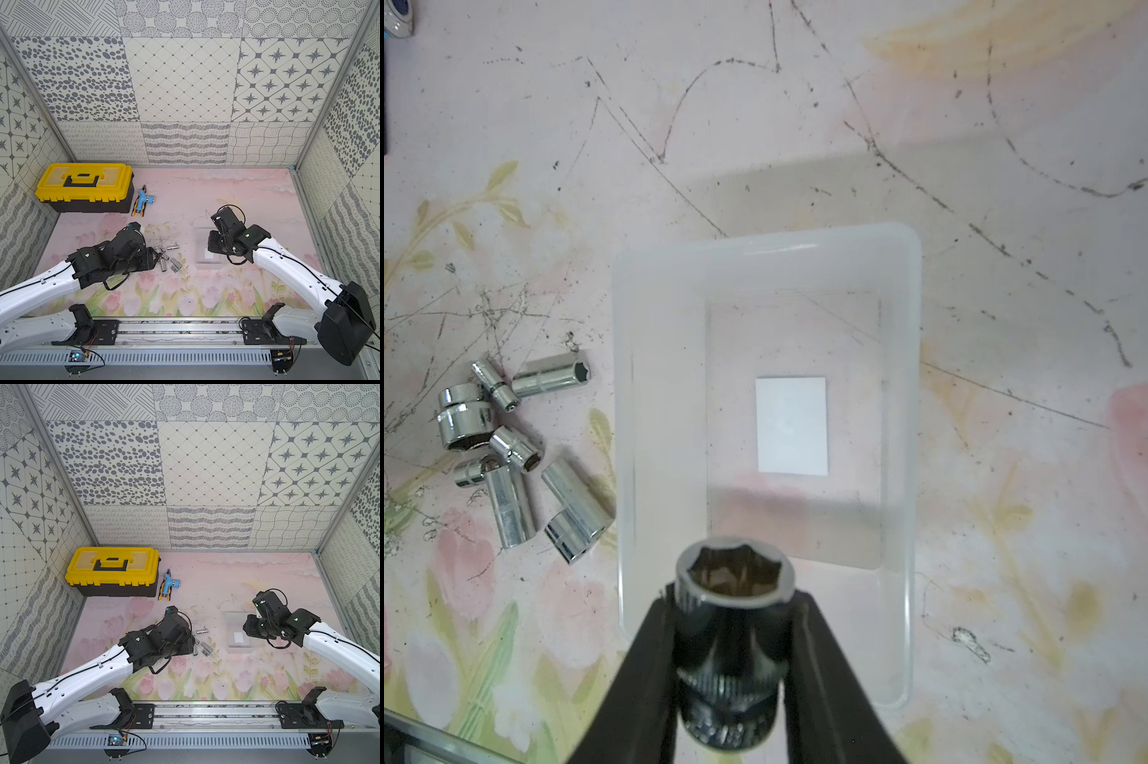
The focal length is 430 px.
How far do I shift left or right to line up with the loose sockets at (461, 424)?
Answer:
Left 0.162 metres
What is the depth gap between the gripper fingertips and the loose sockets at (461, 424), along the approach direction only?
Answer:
Approx. 0.154 metres
